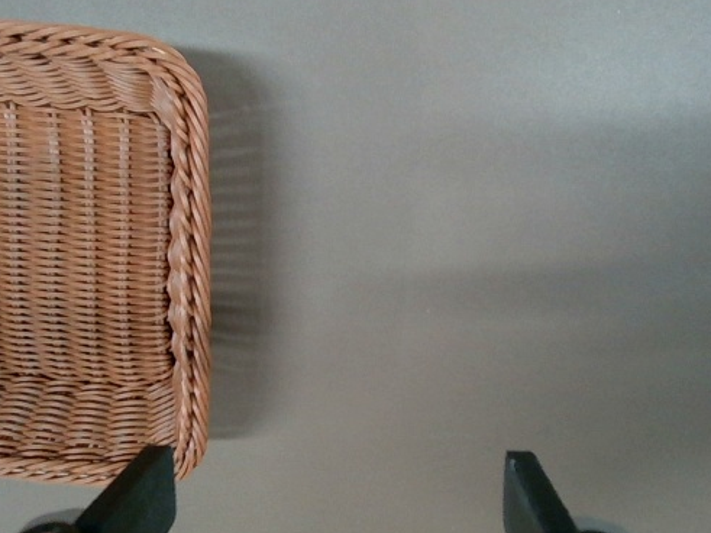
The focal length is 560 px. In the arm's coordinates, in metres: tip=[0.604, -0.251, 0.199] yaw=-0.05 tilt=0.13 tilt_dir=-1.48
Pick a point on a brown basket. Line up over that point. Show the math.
Brown basket: pixel (60, 190)
Spot straight below the gripper: (353, 299)
Gap right in the picture ~ -0.174 m
Gap up in the picture ~ 0.073 m
Picture right, in the arm's axes = (cos(yaw), sin(yaw)) = (cos(-0.05), sin(-0.05)) = (0.999, -0.050)
Picture up, in the arm's axes = (-sin(yaw), cos(yaw)) = (0.050, 0.999)
Move = gap right * picture right + gap up * picture up = -0.174 * (0.999, -0.050) + 0.073 * (0.050, 0.999) = (-0.170, 0.082) m
Goal = tip + move = (0.604, -0.251) + (-0.170, 0.082) = (0.434, -0.169) m
Distance to move = sqrt((-0.170)**2 + 0.082**2) = 0.189 m
Lined up to begin with (within 0.02 m)? 0.189 >= 0.02, so no
